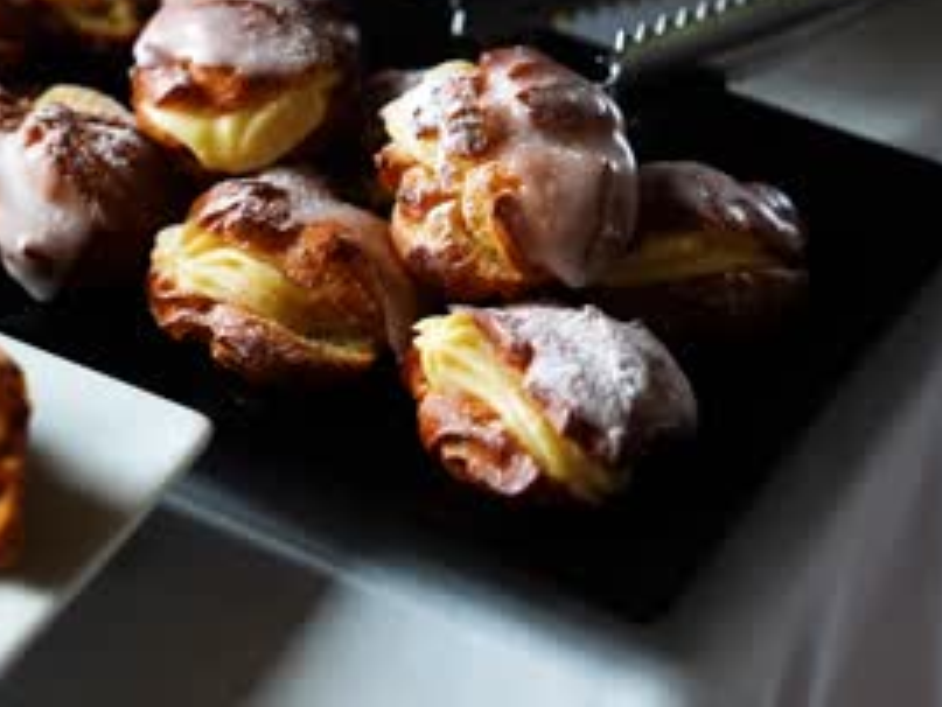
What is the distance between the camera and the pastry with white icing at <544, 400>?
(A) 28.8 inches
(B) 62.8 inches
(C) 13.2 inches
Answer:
A
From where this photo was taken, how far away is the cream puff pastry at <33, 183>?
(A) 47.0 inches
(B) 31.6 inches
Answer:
B
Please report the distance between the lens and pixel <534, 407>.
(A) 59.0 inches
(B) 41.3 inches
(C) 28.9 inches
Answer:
C
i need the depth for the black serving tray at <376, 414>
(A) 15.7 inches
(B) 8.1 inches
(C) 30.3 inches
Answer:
C
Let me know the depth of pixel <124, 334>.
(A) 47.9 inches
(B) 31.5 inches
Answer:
B
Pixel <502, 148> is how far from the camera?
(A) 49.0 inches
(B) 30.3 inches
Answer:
B
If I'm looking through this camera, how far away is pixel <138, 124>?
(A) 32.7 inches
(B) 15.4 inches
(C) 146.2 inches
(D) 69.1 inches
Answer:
A
